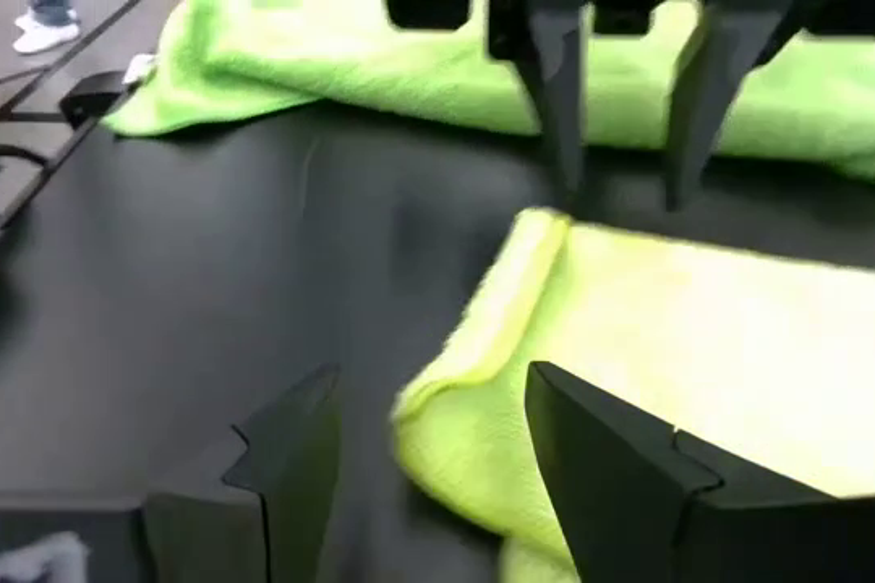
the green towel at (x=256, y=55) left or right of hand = Left
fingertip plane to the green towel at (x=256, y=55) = 199 mm
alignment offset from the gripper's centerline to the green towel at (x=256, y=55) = Left 76 mm and up 76 mm
